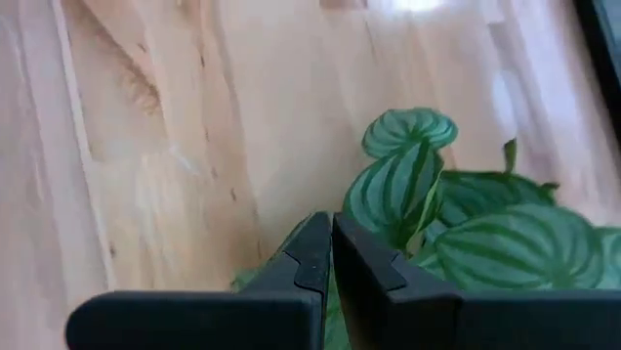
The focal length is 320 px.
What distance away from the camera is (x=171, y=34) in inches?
8.78

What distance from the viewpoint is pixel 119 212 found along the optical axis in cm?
19.7

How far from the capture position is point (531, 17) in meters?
0.358

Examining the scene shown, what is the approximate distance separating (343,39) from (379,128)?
11.2 centimetres

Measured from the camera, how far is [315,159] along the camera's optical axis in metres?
0.245

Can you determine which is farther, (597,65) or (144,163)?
(597,65)

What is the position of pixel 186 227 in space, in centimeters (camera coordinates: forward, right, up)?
(20.8, -8.2, -3.4)

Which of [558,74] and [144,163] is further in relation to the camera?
[558,74]

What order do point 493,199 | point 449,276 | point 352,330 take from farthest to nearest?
point 493,199 > point 449,276 > point 352,330

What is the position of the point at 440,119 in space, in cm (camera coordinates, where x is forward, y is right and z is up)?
(19.3, 7.9, 3.3)

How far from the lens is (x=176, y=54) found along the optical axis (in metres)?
0.222

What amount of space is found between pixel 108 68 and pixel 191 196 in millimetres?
100

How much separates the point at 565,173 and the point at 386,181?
28.8cm

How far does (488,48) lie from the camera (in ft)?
1.076

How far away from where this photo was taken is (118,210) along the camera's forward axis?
197 mm

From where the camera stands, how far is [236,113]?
0.755 feet

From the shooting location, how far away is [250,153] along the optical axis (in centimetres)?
22.9

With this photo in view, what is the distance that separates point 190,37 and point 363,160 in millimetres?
160

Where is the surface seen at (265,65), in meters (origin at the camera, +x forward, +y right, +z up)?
(0.243, -0.035, 0.084)

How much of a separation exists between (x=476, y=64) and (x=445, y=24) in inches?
1.97

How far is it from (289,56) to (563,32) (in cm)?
34.7

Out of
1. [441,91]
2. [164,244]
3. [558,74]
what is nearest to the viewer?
[164,244]

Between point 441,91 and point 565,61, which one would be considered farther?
point 565,61
